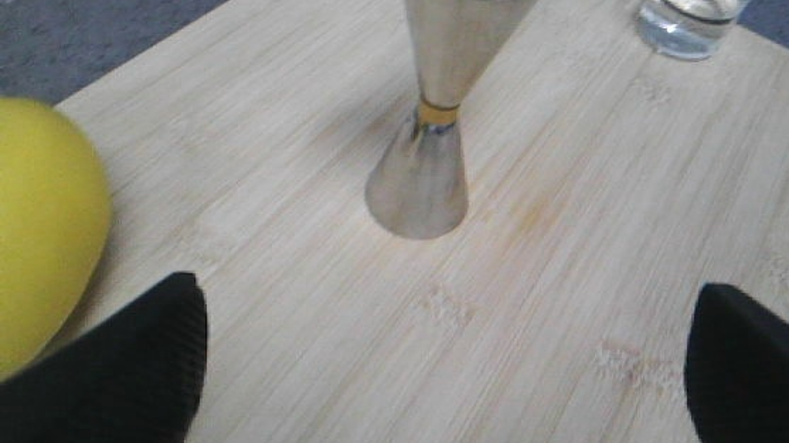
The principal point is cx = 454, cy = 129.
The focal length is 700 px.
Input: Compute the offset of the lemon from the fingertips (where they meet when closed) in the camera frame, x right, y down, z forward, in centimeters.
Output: (-10.6, -1.6, 7.2)
